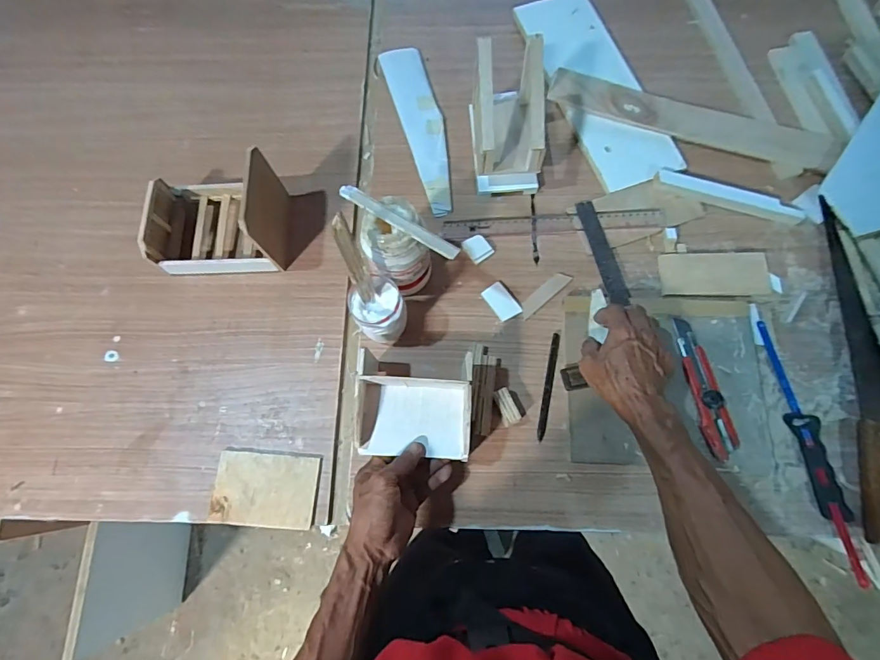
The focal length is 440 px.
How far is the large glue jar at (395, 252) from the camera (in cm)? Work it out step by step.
Opposite edges: (384, 196), (411, 295)
True span across the view ≈ 12.7 cm
Span in the image = √((411 - 384)² + (295 - 196)²) = 103 px
Depth = focal length × true span / span in the image = 440 × 12.7 / 103 = 54.3 cm
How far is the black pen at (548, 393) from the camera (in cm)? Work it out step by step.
Opposite edges: (557, 332), (539, 442)
True span across the view ≈ 13.9 cm
Span in the image = √((557 - 539)² + (442 - 332)²) = 111 px
Depth = focal length × true span / span in the image = 440 × 13.9 / 111 = 55.1 cm
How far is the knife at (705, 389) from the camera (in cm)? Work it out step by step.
Opposite edges: (675, 316), (727, 459)
True span across the view ≈ 18.5 cm
Span in the image = √((727 - 675)² + (459 - 316)²) = 152 px
Depth = focal length × true span / span in the image = 440 × 18.5 / 152 = 53.6 cm
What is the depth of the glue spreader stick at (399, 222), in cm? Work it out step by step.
Opposite edges: (341, 187), (457, 256)
True span across the view ≈ 14.6 cm
Span in the image = √((457 - 341)² + (256 - 187)²) = 135 px
Depth = focal length × true span / span in the image = 440 × 14.6 / 135 = 47.6 cm
